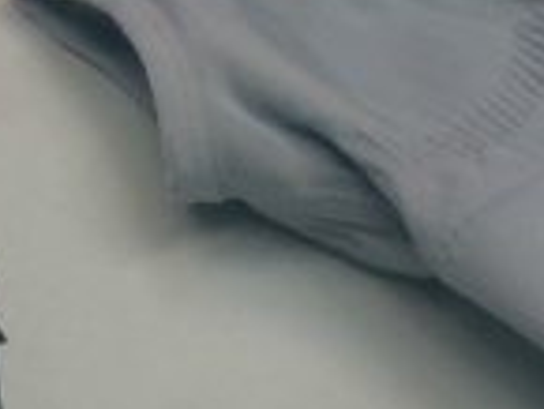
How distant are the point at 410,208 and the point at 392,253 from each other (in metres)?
0.026

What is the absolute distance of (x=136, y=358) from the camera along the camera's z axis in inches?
7.99

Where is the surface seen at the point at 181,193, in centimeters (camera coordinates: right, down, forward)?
(-2.4, -0.3, 22.3)

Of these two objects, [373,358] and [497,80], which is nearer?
[373,358]

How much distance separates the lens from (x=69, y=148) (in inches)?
11.02

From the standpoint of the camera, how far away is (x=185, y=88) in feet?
0.759

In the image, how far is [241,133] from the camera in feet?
0.719

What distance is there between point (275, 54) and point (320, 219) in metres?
0.064

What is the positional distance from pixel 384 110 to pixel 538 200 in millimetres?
54

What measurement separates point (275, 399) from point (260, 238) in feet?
0.201

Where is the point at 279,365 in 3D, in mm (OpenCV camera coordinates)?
(2, 40, 199)

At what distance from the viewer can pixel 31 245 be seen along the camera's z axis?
239 millimetres

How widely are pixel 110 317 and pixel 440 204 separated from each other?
9.0cm

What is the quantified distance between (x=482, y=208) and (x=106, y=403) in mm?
100

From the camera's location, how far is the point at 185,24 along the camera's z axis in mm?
258

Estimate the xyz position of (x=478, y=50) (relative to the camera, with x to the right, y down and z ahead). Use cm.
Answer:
(6.4, -4.8, 25.5)

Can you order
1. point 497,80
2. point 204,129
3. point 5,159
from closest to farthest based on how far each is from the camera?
point 204,129 → point 497,80 → point 5,159

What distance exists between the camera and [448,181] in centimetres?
19.6

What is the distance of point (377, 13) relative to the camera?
0.272 meters

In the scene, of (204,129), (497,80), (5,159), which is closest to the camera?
(204,129)

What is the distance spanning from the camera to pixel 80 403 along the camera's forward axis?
0.192 m
